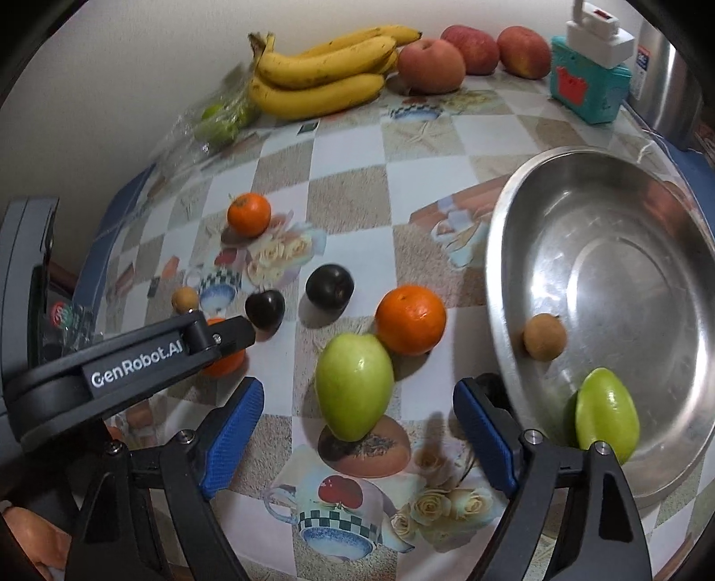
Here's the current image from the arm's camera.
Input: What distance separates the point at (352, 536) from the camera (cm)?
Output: 11.9
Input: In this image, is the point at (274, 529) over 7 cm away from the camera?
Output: Yep.
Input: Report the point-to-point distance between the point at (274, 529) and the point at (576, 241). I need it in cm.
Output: 27.9
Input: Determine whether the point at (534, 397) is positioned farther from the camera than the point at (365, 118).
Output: Nope.
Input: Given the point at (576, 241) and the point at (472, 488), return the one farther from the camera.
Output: point at (576, 241)
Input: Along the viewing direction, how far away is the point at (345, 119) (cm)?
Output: 23.5
